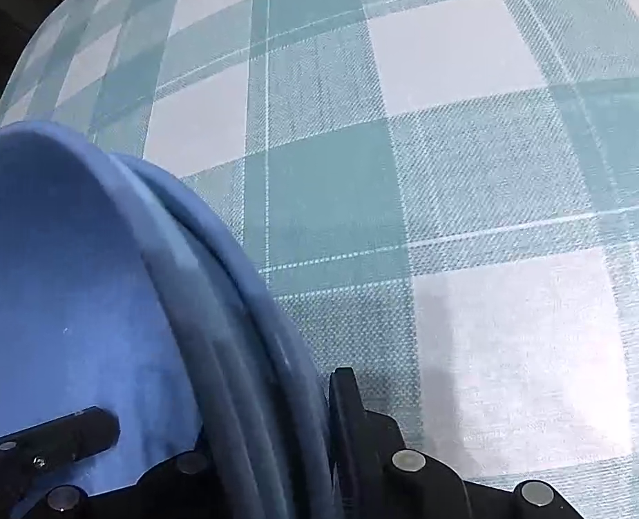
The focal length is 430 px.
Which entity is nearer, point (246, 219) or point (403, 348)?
point (403, 348)

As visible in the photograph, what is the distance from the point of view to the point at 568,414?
0.118m

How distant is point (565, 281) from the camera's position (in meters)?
0.132

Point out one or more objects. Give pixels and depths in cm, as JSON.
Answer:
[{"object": "checked table", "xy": [483, 145], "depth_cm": 15.9}]

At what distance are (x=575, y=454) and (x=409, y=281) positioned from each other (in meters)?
0.088

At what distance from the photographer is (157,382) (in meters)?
0.150

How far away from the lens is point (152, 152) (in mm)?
237

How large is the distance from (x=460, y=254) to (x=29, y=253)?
0.157m

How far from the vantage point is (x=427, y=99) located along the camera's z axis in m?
0.175

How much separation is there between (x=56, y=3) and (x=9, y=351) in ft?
6.498

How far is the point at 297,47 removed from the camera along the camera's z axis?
0.218 meters

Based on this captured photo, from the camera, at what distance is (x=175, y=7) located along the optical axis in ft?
0.961

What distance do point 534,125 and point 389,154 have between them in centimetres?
6.4

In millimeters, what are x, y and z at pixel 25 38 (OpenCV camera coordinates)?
(-1251, -989, 1326)

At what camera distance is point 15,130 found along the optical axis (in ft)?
0.296

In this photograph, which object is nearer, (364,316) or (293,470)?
(293,470)

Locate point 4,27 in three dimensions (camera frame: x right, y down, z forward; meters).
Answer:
(-1.317, -1.023, 1.228)

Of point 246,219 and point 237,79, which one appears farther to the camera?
point 237,79
